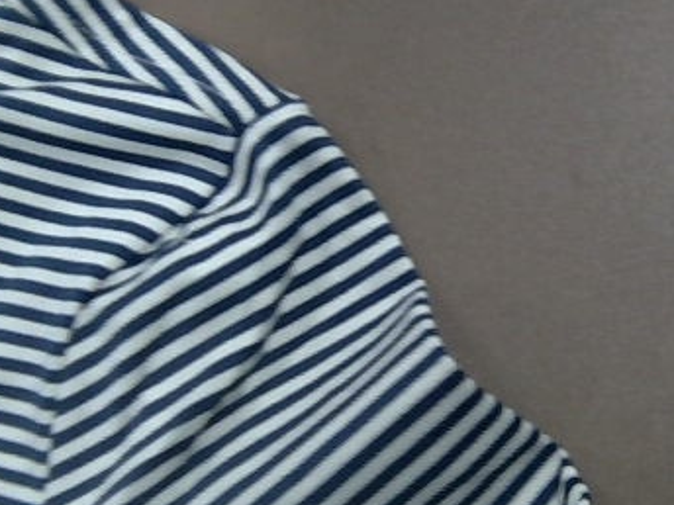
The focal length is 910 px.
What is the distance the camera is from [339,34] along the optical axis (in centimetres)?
22.5

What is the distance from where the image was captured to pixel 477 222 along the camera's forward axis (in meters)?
0.205

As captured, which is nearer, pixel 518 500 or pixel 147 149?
pixel 518 500

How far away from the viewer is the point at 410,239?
0.208 meters

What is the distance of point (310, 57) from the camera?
225 millimetres

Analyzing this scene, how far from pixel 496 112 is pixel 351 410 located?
7.8 cm

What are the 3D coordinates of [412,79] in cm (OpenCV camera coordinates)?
(1.8, -4.1, 21.8)

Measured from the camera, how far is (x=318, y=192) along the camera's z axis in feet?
0.675

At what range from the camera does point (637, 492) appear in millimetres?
183

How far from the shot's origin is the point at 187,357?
0.660 feet

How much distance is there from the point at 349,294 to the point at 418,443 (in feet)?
0.122

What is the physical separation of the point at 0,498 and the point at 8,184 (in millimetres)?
73

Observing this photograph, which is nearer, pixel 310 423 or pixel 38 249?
pixel 310 423

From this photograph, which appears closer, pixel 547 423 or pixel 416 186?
pixel 547 423

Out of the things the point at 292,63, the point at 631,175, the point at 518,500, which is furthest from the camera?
the point at 292,63

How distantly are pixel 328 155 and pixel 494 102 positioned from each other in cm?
4.1

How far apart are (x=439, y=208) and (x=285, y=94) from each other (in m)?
0.044

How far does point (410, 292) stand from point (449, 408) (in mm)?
28

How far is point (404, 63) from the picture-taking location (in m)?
0.219

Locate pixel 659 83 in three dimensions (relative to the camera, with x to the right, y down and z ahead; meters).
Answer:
(0.075, -0.040, 0.206)

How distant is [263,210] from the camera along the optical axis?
0.674ft

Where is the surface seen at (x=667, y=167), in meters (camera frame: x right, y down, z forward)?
(0.075, -0.020, 0.200)

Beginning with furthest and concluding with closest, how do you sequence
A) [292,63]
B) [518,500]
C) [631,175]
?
1. [292,63]
2. [631,175]
3. [518,500]
